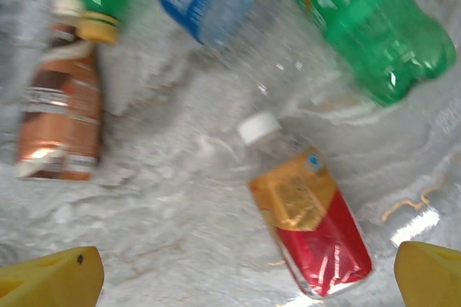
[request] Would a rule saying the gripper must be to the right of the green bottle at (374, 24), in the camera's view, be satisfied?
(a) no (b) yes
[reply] (a) no
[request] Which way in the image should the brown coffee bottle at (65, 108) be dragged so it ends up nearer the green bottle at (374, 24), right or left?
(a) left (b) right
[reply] (b) right
